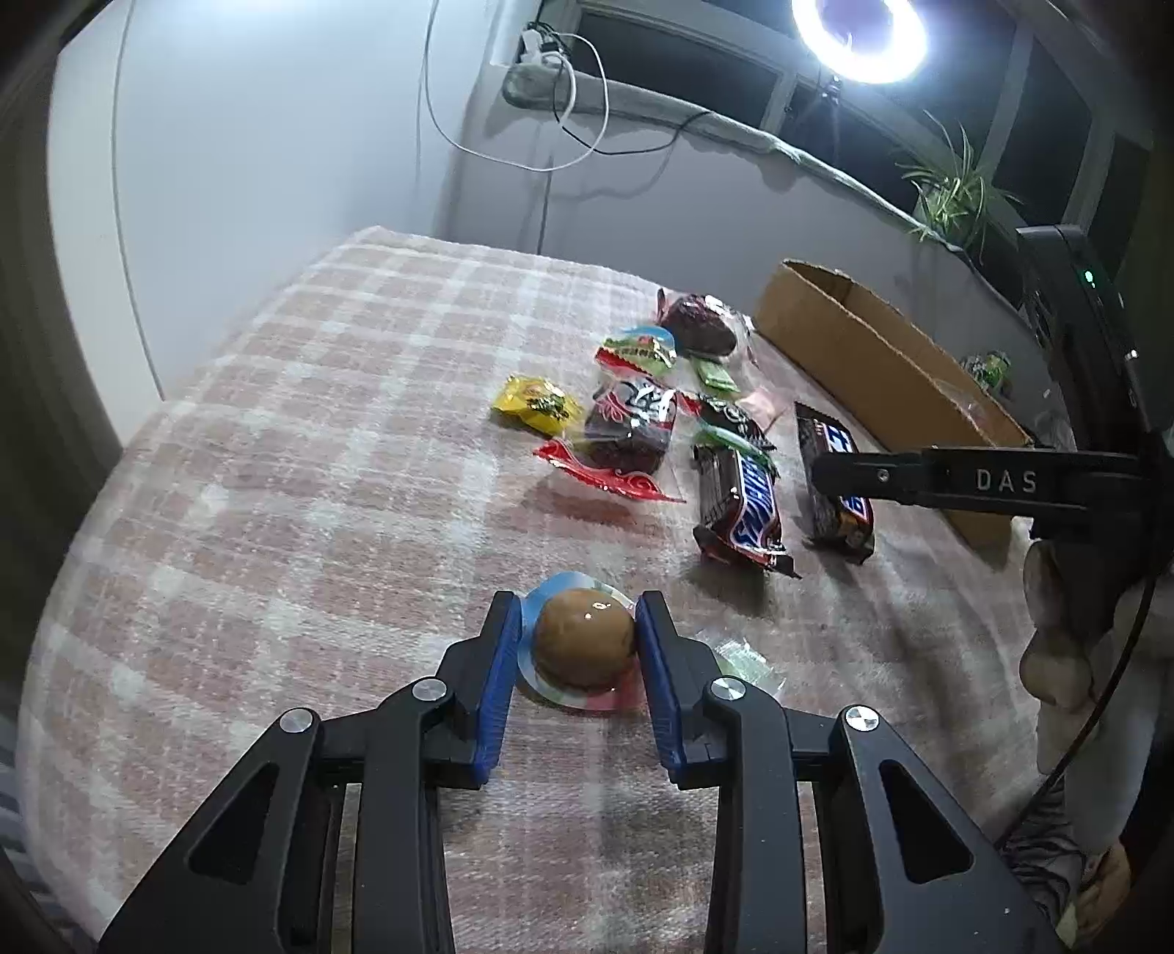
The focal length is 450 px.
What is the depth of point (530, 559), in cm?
14.4
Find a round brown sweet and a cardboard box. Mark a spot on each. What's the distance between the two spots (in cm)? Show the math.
Round brown sweet: at (585, 637), depth ≈ 10.7 cm
Cardboard box: at (850, 339), depth ≈ 25.9 cm
Offset across the image ≈ 23.2 cm
Depth offset = 25.9 - 10.7 = 15.2 cm
Straight-line distance = √(offset across the image² + depth offset²) = √(23.2² + 15.2²) = 27.7 cm
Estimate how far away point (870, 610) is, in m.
0.16
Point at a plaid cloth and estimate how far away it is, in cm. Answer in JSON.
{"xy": [328, 511], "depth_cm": 13.6}
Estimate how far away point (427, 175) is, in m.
0.45
